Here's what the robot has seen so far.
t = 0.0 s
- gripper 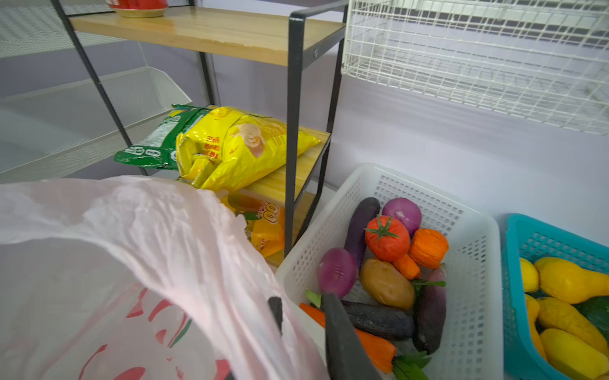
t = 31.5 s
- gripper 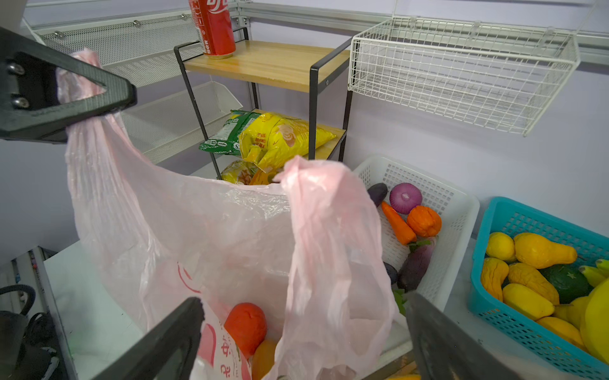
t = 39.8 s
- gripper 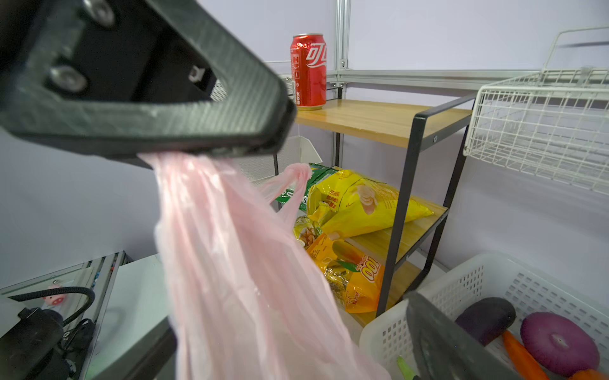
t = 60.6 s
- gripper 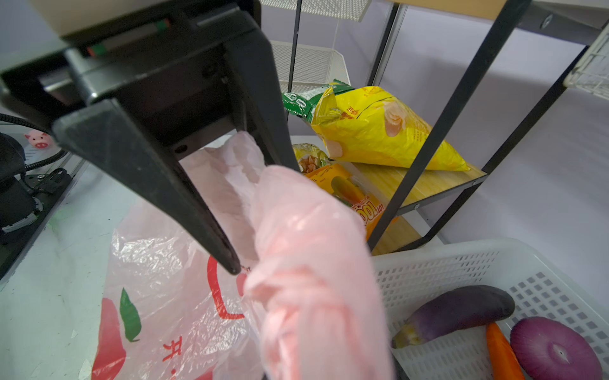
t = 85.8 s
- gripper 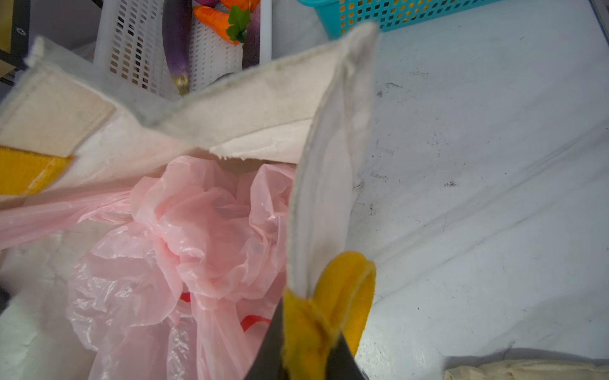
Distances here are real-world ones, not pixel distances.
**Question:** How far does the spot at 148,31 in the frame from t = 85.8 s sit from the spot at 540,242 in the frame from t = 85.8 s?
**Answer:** 61.1 centimetres

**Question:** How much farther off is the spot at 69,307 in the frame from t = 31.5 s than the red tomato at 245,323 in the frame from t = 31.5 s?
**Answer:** 12.1 centimetres

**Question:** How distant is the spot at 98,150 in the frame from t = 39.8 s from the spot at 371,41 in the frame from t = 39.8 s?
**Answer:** 67.4 centimetres

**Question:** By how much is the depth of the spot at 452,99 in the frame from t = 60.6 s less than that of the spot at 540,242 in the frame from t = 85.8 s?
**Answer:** 6.7 centimetres

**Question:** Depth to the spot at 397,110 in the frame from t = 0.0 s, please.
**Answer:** 42.0 centimetres

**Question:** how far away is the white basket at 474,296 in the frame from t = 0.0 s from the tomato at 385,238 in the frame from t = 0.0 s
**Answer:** 13.8 centimetres

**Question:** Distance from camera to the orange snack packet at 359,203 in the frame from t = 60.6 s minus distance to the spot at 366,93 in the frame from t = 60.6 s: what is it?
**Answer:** 4.9 centimetres

